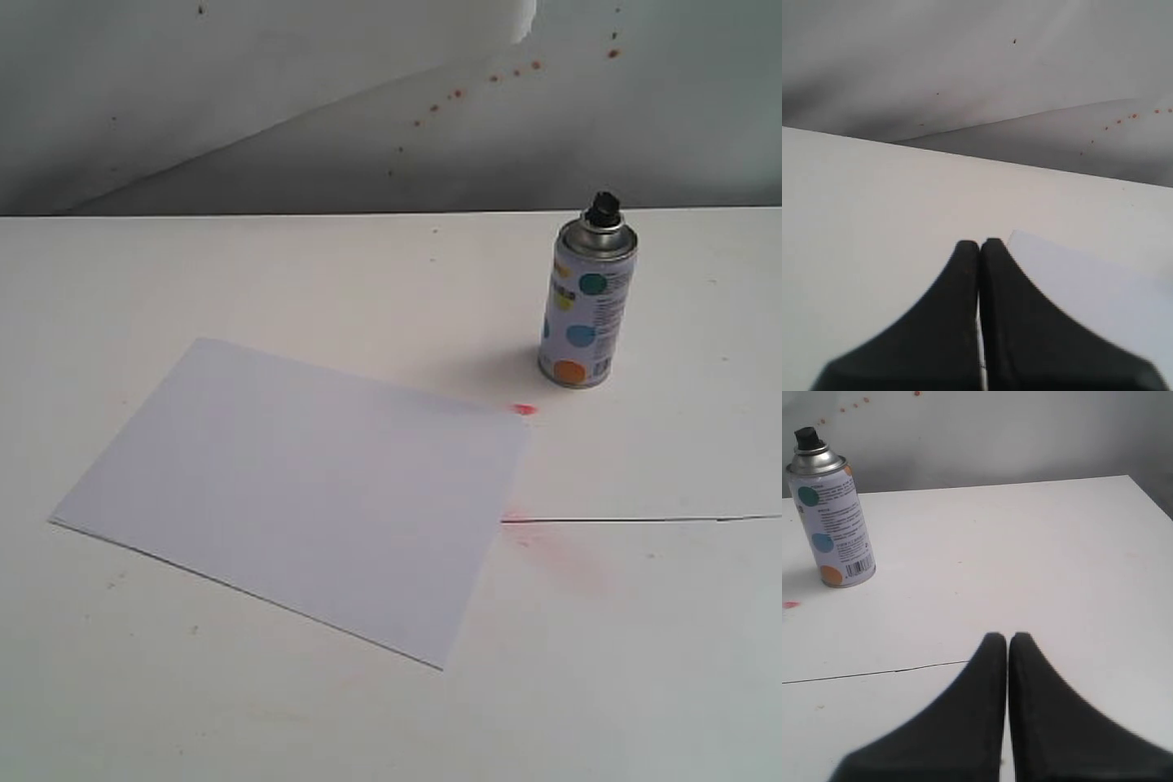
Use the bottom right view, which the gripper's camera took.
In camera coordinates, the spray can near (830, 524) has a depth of 16.5 inches.
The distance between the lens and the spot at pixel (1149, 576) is 17.7 inches.
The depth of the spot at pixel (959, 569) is 19.1 inches.
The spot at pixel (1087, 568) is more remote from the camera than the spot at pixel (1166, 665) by 5.0 inches.
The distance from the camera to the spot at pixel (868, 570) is 18.8 inches.
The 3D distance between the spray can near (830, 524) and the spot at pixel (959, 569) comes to 5.9 inches.
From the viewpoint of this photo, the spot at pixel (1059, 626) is 15.5 inches away.
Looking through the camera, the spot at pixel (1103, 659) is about 13.9 inches away.
